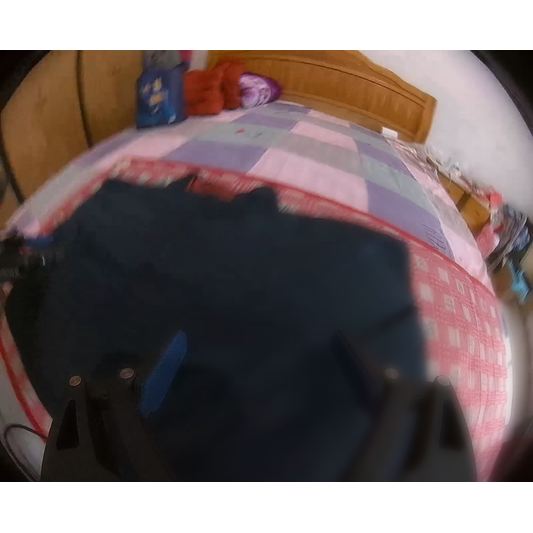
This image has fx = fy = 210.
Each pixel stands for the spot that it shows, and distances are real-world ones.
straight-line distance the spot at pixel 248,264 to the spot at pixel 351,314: 14.0 centimeters
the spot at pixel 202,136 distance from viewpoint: 62.4 centimeters
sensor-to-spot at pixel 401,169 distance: 70.7 centimeters
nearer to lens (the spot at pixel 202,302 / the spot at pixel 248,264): the spot at pixel 202,302
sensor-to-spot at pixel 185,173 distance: 43.9 centimeters
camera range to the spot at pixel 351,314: 22.1 centimeters
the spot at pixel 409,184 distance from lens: 61.4 centimeters
